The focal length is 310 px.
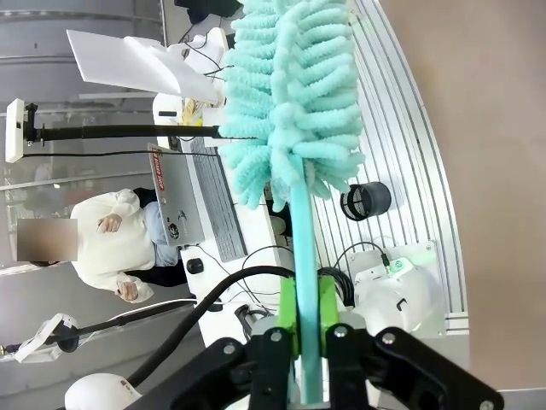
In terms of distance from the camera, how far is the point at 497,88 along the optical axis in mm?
359

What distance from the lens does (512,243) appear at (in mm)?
375

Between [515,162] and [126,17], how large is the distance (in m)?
3.530

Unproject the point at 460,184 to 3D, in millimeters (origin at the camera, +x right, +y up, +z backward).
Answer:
(315, 47, -441)

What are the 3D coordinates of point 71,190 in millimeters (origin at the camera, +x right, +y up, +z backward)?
(-1497, 182, -2040)

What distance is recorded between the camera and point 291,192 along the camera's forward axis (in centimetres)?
14.4

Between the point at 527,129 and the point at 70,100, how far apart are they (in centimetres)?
299.7

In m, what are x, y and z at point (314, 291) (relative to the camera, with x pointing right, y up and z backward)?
(0.020, -0.034, -0.133)

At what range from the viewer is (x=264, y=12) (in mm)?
148

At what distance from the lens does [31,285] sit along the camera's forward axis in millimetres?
1602

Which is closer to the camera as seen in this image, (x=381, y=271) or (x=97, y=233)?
(x=381, y=271)

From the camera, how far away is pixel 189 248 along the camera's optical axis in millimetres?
1229

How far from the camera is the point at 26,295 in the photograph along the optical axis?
5.144 feet

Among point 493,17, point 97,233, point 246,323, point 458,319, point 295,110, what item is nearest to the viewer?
point 295,110

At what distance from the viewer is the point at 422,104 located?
1.816 feet

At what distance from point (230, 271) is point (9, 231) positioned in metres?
1.811

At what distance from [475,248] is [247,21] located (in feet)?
1.567

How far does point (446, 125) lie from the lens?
1.449 feet

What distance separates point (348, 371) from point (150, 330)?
7.387ft

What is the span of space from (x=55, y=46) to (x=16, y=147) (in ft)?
9.548

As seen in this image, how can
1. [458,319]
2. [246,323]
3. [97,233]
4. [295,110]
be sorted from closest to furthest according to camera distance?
1. [295,110]
2. [458,319]
3. [246,323]
4. [97,233]

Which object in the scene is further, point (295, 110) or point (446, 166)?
point (446, 166)

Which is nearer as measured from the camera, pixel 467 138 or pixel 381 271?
pixel 467 138
